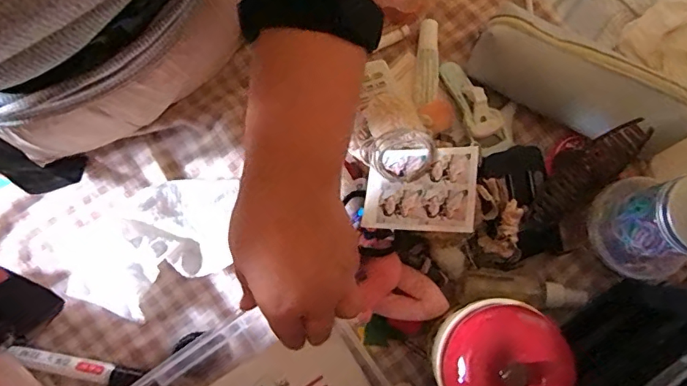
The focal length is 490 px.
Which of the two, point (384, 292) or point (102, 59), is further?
point (384, 292)

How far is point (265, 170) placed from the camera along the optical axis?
271 millimetres

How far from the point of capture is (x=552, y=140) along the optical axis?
17.96 inches

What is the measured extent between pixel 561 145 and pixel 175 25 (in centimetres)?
34.9

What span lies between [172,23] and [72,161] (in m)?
0.206

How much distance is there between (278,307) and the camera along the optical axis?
298 mm

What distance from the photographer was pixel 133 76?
333mm

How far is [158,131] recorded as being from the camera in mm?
460

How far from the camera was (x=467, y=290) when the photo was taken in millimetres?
423

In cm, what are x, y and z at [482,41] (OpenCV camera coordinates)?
(12.6, -13.6, 42.7)

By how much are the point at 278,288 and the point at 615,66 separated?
33.3cm

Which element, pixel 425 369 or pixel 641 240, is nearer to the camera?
pixel 641 240

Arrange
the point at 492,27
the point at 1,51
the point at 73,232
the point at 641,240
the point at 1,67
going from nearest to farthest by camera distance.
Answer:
the point at 1,51
the point at 1,67
the point at 641,240
the point at 492,27
the point at 73,232

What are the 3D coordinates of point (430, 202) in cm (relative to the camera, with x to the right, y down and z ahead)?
(6.5, 0.7, 35.6)

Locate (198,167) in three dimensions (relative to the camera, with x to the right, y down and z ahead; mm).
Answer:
(-129, -23, 457)

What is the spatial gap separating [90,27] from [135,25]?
36 mm

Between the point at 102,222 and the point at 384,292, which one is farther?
the point at 102,222

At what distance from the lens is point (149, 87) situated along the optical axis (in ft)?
1.170

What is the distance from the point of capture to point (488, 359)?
28.5cm

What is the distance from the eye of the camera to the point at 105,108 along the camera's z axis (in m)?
0.350

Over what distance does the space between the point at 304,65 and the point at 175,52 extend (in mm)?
137

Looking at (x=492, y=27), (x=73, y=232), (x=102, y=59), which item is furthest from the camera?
(x=73, y=232)

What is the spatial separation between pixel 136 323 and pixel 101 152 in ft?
0.514
